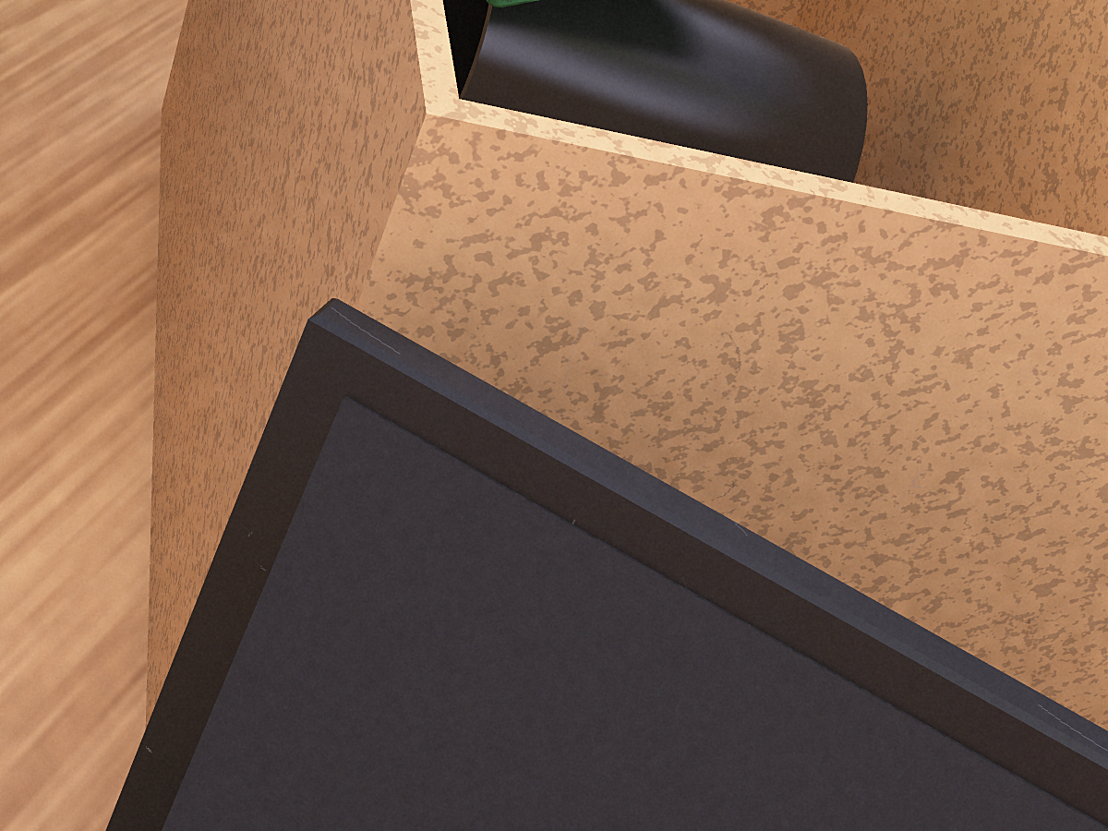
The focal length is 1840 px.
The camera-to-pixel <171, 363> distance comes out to 49.7 centimeters.
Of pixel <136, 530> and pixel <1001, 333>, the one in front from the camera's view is pixel <1001, 333>.
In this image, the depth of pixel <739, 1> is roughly 61.2 centimeters.
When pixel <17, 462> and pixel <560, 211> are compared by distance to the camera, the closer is pixel <560, 211>.
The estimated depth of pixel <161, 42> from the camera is 64.5 centimeters.
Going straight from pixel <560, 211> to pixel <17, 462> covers 25.2 centimeters.
